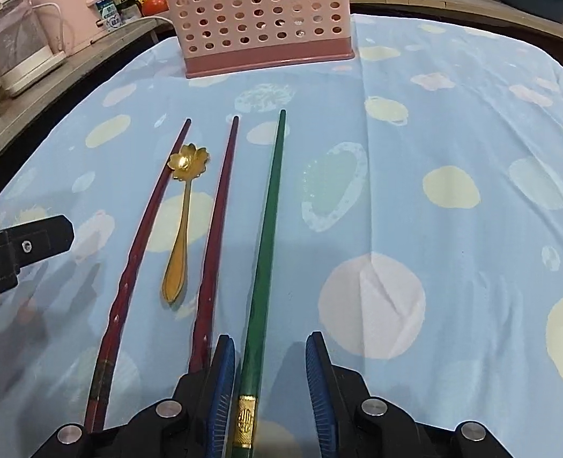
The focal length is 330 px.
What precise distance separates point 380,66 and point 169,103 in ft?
0.673

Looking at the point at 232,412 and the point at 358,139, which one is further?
the point at 358,139

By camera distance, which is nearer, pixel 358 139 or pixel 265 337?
pixel 265 337

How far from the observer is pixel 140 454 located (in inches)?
2.15

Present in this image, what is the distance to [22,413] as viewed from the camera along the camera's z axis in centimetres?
11.2

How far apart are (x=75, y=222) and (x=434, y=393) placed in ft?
0.764

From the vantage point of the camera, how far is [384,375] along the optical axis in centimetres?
11.1

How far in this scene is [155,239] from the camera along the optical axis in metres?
0.175

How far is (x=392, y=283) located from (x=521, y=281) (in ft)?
0.215

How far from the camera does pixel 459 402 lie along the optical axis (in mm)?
98

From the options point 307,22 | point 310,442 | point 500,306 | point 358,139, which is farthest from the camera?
point 307,22

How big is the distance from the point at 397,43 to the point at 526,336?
0.353m

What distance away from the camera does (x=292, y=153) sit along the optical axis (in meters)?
0.206

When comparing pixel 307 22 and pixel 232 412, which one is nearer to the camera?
pixel 232 412

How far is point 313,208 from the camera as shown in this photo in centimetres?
17.1

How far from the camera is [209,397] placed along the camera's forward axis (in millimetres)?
80

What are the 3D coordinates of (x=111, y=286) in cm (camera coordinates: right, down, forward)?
(-9.0, 2.9, 15.8)

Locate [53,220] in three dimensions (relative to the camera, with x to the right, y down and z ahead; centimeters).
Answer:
(-10.8, -0.7, 13.2)

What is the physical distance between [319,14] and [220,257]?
268 millimetres

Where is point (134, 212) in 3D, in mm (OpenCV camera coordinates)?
(-92, -12, 194)

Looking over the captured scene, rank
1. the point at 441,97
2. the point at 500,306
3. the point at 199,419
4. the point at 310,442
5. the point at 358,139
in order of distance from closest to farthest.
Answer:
the point at 199,419, the point at 310,442, the point at 500,306, the point at 358,139, the point at 441,97

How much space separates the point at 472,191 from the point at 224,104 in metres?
0.202

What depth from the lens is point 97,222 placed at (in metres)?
0.196
